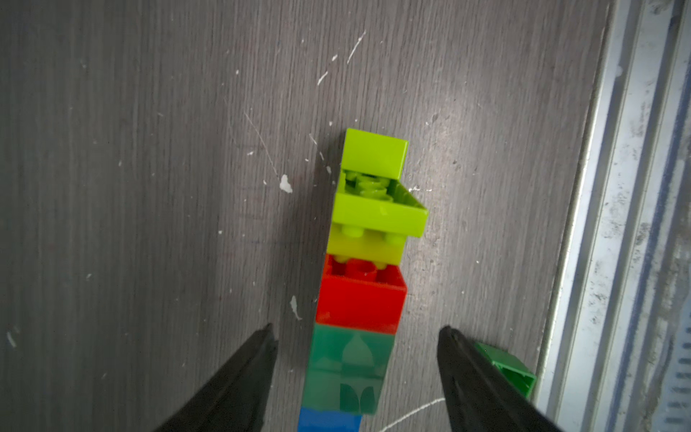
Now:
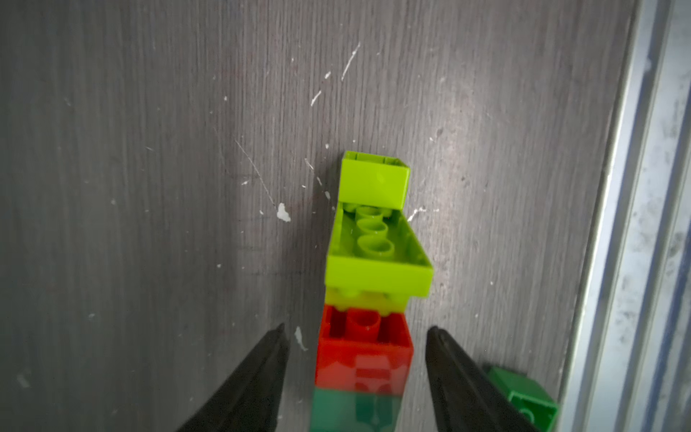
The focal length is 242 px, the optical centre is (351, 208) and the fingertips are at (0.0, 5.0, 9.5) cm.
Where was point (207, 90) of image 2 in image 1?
[220, 63]
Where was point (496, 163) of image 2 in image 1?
[484, 149]
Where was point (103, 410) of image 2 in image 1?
[92, 375]
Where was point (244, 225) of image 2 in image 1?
[247, 193]
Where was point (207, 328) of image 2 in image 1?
[205, 293]
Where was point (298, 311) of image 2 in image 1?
[295, 280]
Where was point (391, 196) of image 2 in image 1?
[389, 165]
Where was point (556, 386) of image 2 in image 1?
[534, 363]
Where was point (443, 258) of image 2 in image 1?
[434, 236]
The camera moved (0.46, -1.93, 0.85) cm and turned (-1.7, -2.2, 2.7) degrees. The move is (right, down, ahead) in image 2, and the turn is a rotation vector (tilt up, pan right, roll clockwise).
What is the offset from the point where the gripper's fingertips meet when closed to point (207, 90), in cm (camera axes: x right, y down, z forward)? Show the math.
Same point in image 1: (220, 63)
Lens distortion: small, but non-square pixels can throw off triangulation
Depth ≈ 13.5 cm
Right of the camera ≈ -8.1 cm
Down from the camera ≈ -6.1 cm
Offset = (right, down, depth) − fingertips = (-8.1, -6.1, 13.5) − (0.0, 5.0, 9.5) = (-8.1, -11.1, 4.0) cm
Between the fingers? no
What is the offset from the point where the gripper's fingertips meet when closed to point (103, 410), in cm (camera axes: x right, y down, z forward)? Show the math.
Same point in image 1: (92, 375)
Lens distortion: small
Without the rotation = (92, 375) rotated by (1.7, 2.2, -2.7) degrees = (123, 370)
Parallax in y = 370 − 410 = -40 px
Pixels from centre = 370 − 208 = 162 px
Depth = (focal length × move down − pixels from centre × move ahead) ÷ parallax = (242 × (-1.93) − 162 × 0.85) ÷ (-40) = (-467.06 − 137.7) ÷ (-40) = -604.76 ÷ (-40) = 15.1 cm
Right of the camera ≈ -15.5 cm
Down from the camera ≈ 11.9 cm
Offset = (right, down, depth) − fingertips = (-15.5, 11.9, 15.1) − (0.0, 5.0, 9.5) = (-15.5, 6.9, 5.6) cm
Between the fingers? no
